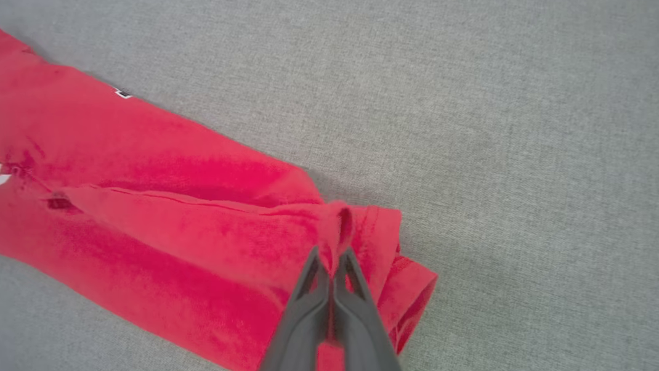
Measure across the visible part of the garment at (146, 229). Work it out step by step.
True size ≈ 13.0 cm
Opposite edges: (108, 309), (198, 124)
Size in pixels = √((198 − 108)² + (309 − 124)²) = 206 px
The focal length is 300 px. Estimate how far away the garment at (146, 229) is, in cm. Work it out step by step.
Distance = focal length × true size ÷ size in pixels = 300 × 13.0 ÷ 206 = 18.9 cm
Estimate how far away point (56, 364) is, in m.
0.20
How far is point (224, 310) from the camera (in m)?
0.17
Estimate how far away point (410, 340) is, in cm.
17.0
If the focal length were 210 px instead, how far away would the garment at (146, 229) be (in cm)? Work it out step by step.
Distance = focal length × true size ÷ size in pixels = 210 × 13.0 ÷ 206 = 13.3 cm
